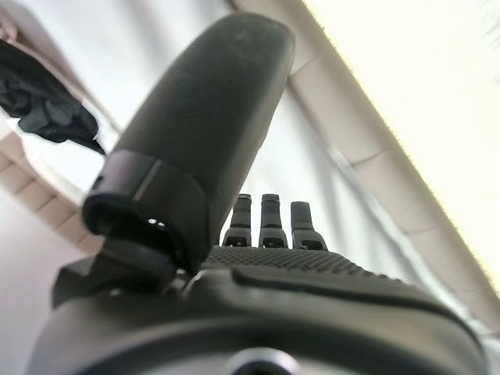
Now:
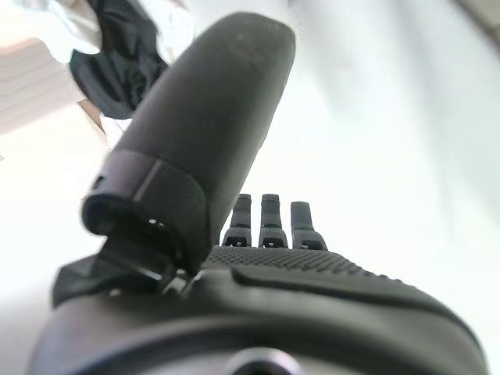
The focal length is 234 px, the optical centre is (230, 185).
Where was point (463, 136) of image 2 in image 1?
[264, 149]
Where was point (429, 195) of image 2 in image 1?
[248, 184]
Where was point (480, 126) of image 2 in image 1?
[273, 143]
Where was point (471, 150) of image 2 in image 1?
[269, 158]
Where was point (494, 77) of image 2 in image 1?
[282, 112]
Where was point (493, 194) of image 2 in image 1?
[281, 183]
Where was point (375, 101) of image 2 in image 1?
hidden
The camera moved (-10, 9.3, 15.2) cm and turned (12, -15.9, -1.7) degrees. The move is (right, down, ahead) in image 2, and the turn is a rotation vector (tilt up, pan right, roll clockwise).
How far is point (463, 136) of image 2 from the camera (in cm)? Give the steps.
In image 1: (264, 149)
Lens distortion: small
Without the rotation = (264, 149) rotated by (-12, 15.9, 1.7) degrees = (335, 200)
Disparity in x = 335 - 463 = -128 px
Pixels from centre = 335 - 230 = 105 px
Depth = (focal length · move right - pixels from centre · move ahead) / disparity = (234 · (-10) - 105 · 15.2) / (-128) = (-2340 - 1596) / (-128) = -3936 / (-128) = 30.8 cm
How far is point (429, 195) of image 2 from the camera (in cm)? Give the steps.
In image 1: (248, 184)
Lens distortion: small
Without the rotation = (248, 184) rotated by (-12, 15.9, 1.7) degrees = (317, 237)
Disparity in x = 317 - 429 = -112 px
Pixels from centre = 317 - 230 = 87 px
Depth = (focal length · move right - pixels from centre · move ahead) / disparity = (234 · (-10) - 87 · 15.2) / (-112) = (-2340 - 1322.4) / (-112) = -3662.4 / (-112) = 32.7 cm
